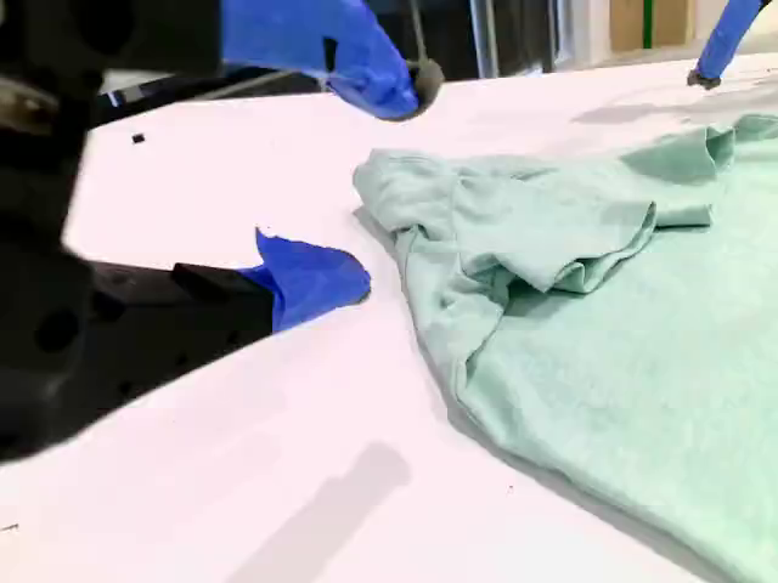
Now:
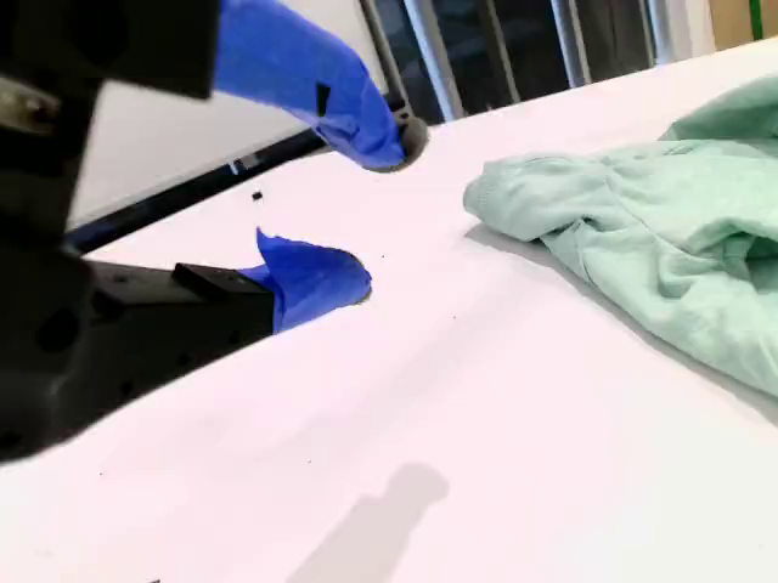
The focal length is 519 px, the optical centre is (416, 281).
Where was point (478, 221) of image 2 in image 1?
[361, 203]
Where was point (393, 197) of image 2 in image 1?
[283, 163]
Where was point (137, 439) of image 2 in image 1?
out of view
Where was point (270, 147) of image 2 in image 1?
[149, 82]
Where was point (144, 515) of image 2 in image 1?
out of view
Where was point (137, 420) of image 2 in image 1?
out of view
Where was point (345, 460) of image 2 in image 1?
[208, 420]
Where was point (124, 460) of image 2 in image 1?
out of view
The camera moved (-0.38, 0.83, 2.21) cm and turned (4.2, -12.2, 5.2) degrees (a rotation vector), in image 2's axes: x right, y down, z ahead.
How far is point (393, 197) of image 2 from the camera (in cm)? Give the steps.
Same point in image 1: (283, 163)
Lens distortion: too large to triangulate
Estimated depth ~ 43.9 cm
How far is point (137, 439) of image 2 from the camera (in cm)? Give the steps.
Same point in image 1: out of view, so can't triangulate
Estimated depth ~ 19.4 cm
